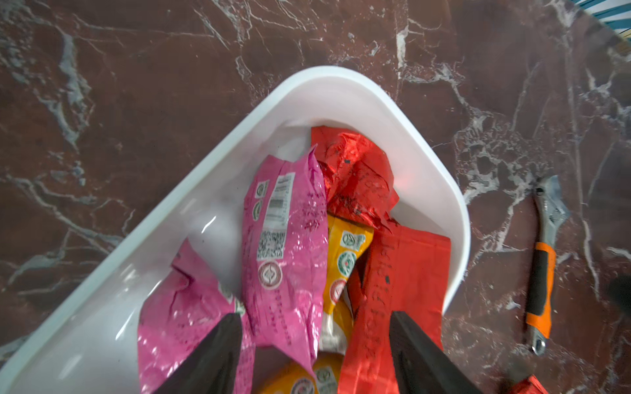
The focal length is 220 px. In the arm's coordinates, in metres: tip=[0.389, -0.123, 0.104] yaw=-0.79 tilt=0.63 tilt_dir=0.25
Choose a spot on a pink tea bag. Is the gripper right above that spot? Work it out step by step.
Pink tea bag: at (286, 240)
Going straight down, the gripper lands at: (294, 293)
Gap right in the image ≈ -0.005 m
Gap up in the image ≈ 0.029 m
Image right, in the arm's axes = (cos(yaw), sin(yaw)) = (cos(-0.79), sin(-0.79)) = (0.704, -0.710)
Image up, in the arm's axes = (-sin(yaw), cos(yaw)) = (0.710, 0.704)
Move = gap right · image right + gap up · image up = -0.005 · (0.704, -0.710) + 0.029 · (0.710, 0.704) = (0.017, 0.024) m
New position = tip + move = (0.389, -0.123) + (0.017, 0.024) = (0.406, -0.099) m
Distance to move = √(0.017² + 0.024²) = 0.029 m
Lined up (within 0.02 m)? 0.029 ≥ 0.02, so no
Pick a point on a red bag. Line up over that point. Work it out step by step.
Red bag: at (362, 197)
Going straight down, the gripper lands at: (294, 293)
Gap right in the image ≈ 0.048 m
Gap up in the image ≈ 0.053 m
Image right, in the arm's axes = (cos(yaw), sin(yaw)) = (cos(-0.79), sin(-0.79)) = (0.704, -0.710)
Image up, in the arm's axes = (-sin(yaw), cos(yaw)) = (0.710, 0.704)
Move = gap right · image right + gap up · image up = 0.048 · (0.704, -0.710) + 0.053 · (0.710, 0.704) = (0.071, 0.003) m
New position = tip + move = (0.389, -0.123) + (0.071, 0.003) = (0.460, -0.120) m
Distance to move = √(0.071² + 0.003²) = 0.071 m
Already lined up (within 0.02 m)? 0.071 ≥ 0.02, so no
